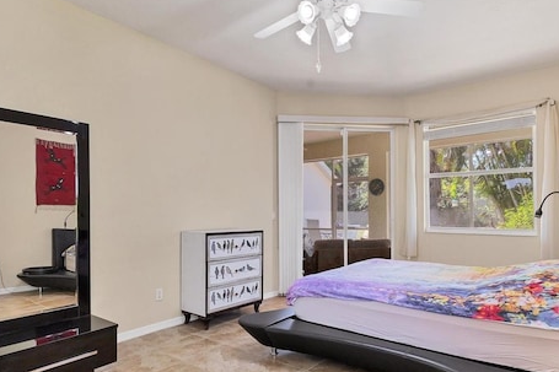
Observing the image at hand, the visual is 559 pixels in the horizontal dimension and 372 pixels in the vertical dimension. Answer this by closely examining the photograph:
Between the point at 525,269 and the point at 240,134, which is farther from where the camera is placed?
the point at 240,134

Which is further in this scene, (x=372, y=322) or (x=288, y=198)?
(x=288, y=198)

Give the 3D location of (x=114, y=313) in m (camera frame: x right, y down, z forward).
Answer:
(-1.45, 1.13, 3.24)

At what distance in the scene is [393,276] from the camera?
285cm

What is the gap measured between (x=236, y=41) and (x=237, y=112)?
40.7 inches

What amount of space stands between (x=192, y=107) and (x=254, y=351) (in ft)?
8.33

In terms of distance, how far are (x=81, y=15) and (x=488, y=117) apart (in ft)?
15.1

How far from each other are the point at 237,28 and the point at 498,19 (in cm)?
226

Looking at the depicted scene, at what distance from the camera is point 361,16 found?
3.20 meters

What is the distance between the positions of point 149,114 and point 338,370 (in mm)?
2805

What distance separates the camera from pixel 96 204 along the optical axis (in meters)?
3.17

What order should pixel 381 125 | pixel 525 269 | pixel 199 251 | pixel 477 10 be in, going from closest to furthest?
pixel 525 269 → pixel 477 10 → pixel 199 251 → pixel 381 125

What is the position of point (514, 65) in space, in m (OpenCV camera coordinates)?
(2.69, -1.37, 4.22)

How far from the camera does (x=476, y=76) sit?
15.0ft

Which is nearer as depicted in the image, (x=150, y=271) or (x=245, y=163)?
(x=150, y=271)

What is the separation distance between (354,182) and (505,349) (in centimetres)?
354

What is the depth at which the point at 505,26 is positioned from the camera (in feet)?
10.9

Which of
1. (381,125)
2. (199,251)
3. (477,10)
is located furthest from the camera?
(381,125)

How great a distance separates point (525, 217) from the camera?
4448mm

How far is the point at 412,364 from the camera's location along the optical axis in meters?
2.12

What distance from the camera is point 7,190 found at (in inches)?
106

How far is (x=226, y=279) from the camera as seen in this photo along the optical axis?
3725 mm

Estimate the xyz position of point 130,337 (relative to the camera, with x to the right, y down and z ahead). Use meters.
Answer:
(-1.35, 1.38, 3.31)
